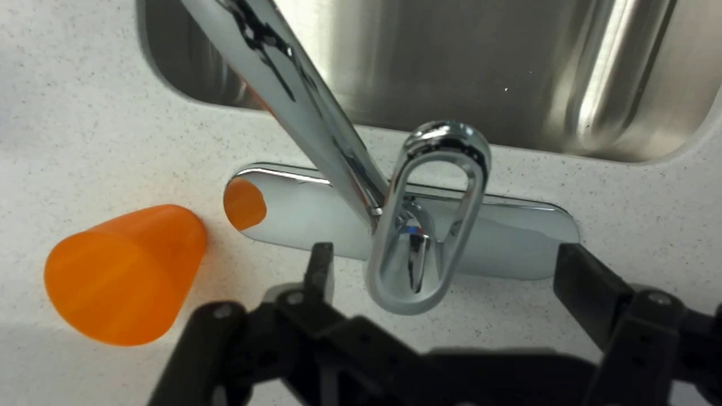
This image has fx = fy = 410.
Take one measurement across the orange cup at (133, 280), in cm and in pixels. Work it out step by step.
True size ≈ 7.7 cm
Edge pixels: (109, 220), (157, 338)
Size in the image = √((157 - 109)² + (338 - 220)²) = 127 px
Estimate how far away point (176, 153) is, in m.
0.292
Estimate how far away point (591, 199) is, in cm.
28.9
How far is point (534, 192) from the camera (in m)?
0.289
